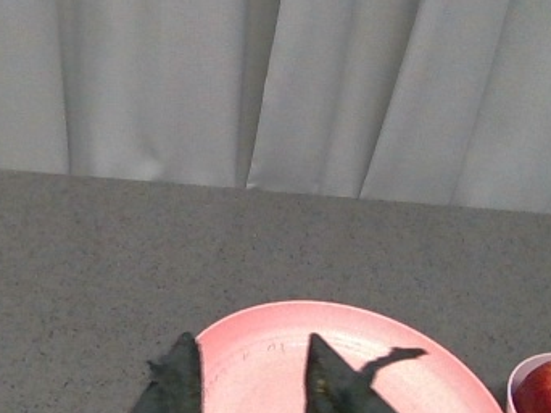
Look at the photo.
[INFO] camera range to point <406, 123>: 69.5 centimeters
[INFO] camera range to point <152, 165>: 72.1 centimeters
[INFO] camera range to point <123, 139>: 70.4 centimeters
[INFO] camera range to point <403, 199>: 75.5 centimeters
